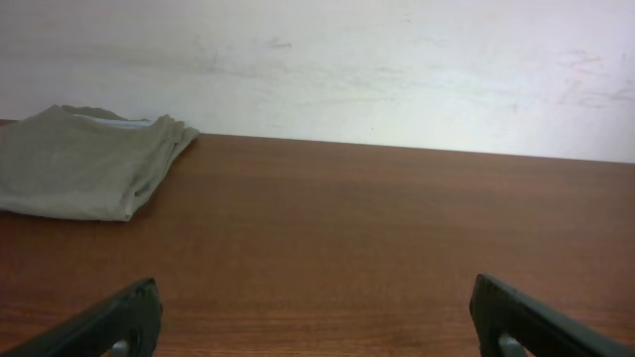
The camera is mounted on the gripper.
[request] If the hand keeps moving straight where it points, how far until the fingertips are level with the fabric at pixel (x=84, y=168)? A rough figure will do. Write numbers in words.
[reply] two hundred ninety-two millimetres
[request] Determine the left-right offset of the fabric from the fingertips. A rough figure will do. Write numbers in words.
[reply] two hundred ninety-two millimetres left
